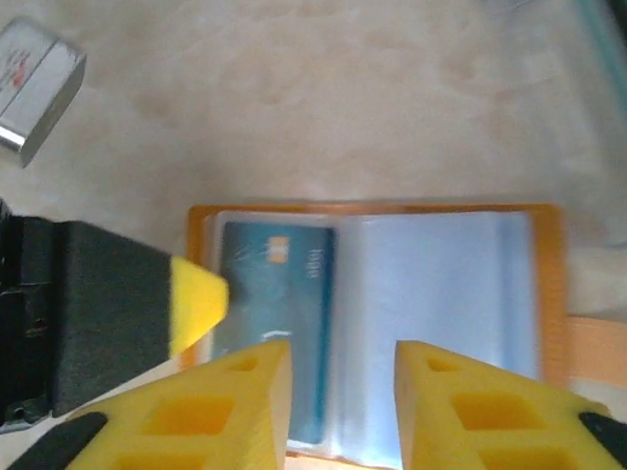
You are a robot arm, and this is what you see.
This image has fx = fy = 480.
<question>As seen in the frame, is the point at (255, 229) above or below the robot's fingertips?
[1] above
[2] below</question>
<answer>1</answer>
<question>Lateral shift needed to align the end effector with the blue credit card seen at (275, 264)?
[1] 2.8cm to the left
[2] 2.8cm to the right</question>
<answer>1</answer>
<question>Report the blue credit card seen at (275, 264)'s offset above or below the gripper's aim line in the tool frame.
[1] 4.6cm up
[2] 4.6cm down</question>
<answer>2</answer>
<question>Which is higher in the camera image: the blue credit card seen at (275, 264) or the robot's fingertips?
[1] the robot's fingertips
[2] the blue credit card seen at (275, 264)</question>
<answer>2</answer>
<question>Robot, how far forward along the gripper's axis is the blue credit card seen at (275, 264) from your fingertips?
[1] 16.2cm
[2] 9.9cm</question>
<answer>2</answer>
